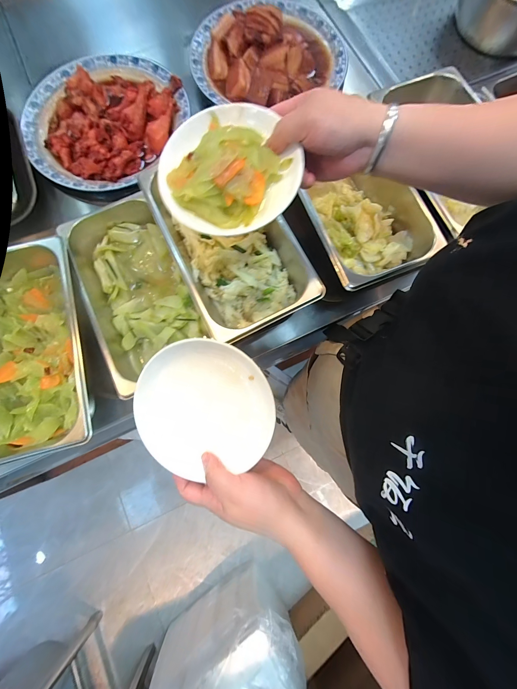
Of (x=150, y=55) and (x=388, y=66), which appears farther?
(x=150, y=55)

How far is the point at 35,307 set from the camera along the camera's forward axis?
0.439 m

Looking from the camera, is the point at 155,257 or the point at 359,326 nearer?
the point at 359,326

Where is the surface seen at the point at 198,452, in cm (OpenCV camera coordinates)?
(-6.4, 11.5, 27.5)

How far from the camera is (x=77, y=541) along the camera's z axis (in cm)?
117.0

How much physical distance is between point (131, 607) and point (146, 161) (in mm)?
1684

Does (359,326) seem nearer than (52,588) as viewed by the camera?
Yes

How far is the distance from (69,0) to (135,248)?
4.166ft

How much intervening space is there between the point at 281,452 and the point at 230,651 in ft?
2.128

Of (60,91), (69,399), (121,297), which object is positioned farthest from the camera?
(60,91)

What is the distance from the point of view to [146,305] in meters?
0.450

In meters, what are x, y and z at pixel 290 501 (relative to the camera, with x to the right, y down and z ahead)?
(0.031, 0.151, 0.247)

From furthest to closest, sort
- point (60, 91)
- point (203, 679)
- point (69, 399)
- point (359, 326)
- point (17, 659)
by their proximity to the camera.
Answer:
1. point (17, 659)
2. point (203, 679)
3. point (60, 91)
4. point (69, 399)
5. point (359, 326)

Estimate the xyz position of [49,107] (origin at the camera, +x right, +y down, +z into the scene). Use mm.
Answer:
(-452, -513, 557)

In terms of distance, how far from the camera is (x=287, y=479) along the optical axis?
0.270 m

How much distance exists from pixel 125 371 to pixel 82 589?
4.589 ft

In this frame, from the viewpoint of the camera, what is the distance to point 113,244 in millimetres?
470

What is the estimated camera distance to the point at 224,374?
10.32 inches

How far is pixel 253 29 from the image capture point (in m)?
0.562

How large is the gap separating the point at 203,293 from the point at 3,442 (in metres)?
0.367

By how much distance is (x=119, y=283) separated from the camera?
451mm

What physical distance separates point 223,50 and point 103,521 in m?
1.706

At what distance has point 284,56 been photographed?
572mm
